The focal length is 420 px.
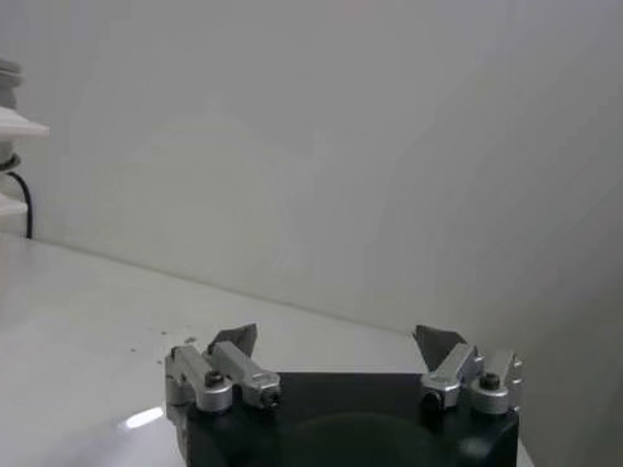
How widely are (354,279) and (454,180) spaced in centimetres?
18.3

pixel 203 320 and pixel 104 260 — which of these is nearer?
pixel 203 320

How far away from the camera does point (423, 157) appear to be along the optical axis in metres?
0.518

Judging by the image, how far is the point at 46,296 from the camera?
456 mm

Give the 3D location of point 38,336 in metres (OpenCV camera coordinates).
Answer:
(-0.251, 0.095, 0.382)

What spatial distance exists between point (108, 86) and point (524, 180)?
21.67 inches

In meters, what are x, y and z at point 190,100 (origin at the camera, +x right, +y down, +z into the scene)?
(-0.156, -0.172, 0.541)

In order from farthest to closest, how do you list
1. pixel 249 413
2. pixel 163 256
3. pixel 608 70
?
pixel 163 256 > pixel 608 70 > pixel 249 413

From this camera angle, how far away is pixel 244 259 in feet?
1.887

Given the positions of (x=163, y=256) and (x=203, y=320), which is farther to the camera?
(x=163, y=256)

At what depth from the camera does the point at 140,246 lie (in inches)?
23.23

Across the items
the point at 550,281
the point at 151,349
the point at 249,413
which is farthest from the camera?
the point at 550,281

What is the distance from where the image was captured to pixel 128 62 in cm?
54.3

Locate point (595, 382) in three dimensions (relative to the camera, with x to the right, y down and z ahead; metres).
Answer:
(0.386, 0.202, 0.552)

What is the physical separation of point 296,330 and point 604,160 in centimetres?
42.7

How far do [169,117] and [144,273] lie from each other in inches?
8.41

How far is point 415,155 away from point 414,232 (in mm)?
99

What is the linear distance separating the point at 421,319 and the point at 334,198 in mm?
203

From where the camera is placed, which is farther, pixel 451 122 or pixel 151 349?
pixel 451 122

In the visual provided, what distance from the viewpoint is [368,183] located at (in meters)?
0.533

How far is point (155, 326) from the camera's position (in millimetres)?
445

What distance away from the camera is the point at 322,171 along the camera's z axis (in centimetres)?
53.7

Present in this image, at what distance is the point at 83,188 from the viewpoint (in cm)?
58.3
